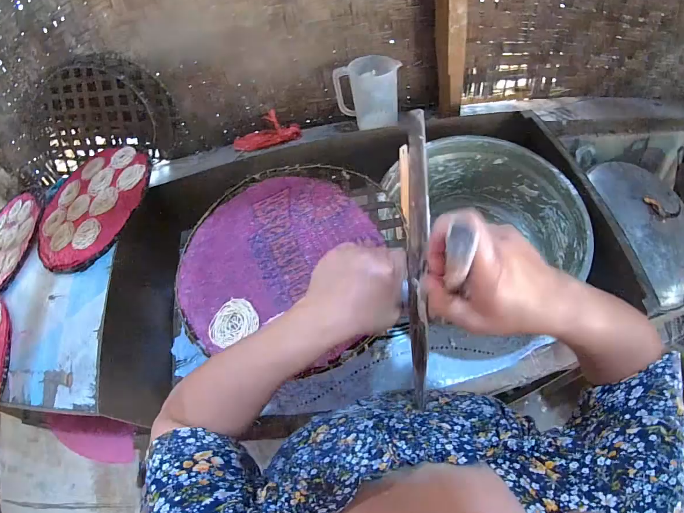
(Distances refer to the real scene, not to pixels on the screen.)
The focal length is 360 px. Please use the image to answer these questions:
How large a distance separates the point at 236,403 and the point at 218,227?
392 millimetres

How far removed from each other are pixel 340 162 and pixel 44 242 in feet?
2.506

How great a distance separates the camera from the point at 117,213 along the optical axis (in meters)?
0.608

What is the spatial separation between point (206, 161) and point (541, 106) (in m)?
0.973

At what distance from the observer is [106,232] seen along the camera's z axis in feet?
1.929

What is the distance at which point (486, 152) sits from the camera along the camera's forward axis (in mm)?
712

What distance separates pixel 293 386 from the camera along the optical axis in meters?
0.655

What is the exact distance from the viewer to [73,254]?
57.0 cm

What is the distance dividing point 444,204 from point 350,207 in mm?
355

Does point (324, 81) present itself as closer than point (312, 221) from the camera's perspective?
No

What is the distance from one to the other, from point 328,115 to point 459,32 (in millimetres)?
413

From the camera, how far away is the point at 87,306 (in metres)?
0.520

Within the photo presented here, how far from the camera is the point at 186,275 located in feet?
1.848

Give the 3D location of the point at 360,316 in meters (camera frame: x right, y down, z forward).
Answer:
(0.015, 0.051, 0.300)

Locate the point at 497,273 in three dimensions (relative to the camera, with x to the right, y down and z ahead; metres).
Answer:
(0.098, 0.012, 0.211)

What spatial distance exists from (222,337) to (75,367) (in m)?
0.289

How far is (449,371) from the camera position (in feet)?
2.062

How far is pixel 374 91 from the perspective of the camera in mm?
750

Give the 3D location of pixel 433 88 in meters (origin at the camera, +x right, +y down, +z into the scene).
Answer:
(0.238, -0.431, 0.826)
